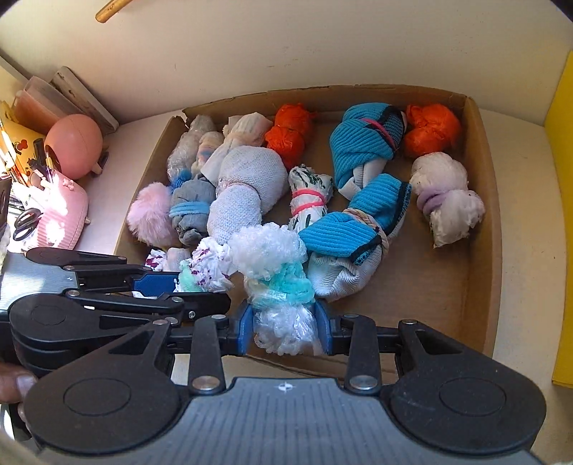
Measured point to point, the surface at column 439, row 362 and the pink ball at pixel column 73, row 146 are 52 cm apart.
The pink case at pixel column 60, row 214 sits 30 cm from the camera.
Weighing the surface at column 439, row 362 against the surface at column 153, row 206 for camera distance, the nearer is the surface at column 439, row 362.
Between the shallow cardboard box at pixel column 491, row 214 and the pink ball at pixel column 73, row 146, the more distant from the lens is the pink ball.
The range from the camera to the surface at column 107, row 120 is 41 cm.
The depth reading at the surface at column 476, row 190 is 16 cm.
